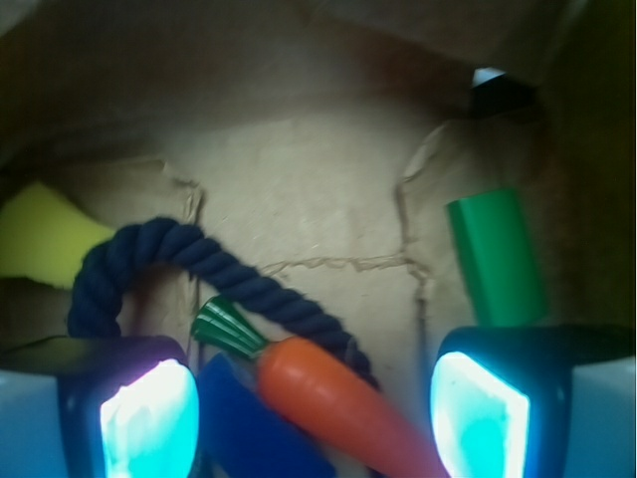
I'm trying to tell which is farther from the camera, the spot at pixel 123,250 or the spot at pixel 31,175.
The spot at pixel 31,175
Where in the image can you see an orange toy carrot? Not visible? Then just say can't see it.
338,397
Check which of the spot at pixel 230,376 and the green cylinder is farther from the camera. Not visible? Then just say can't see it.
The green cylinder
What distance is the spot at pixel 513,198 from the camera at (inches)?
About 5.8 inches
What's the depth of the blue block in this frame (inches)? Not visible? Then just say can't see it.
About 4.6 inches
